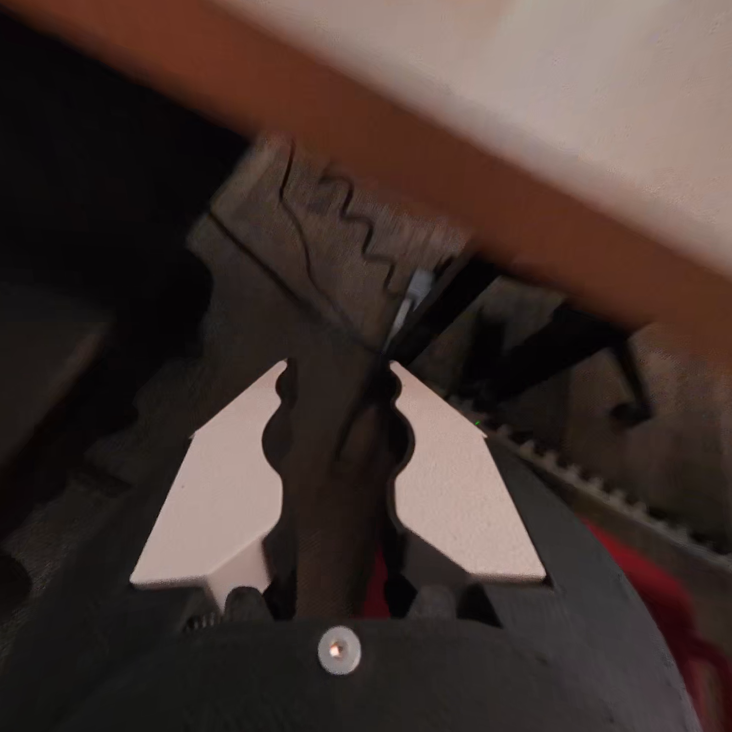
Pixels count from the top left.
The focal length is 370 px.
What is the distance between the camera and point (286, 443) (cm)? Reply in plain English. The distance between the lens and point (286, 443) is 10.8cm.
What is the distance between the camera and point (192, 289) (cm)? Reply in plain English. The distance between the lens and point (192, 289) is 44.6cm.
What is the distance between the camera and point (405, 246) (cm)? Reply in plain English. The distance between the lens and point (405, 246) is 107.4cm.
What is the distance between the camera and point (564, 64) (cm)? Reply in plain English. The distance between the lens and point (564, 64) is 12.5cm.
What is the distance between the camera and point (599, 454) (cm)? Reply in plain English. The distance between the lens and point (599, 454) is 98.6cm.
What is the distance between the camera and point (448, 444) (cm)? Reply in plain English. The distance between the lens and point (448, 444) is 9.2cm.
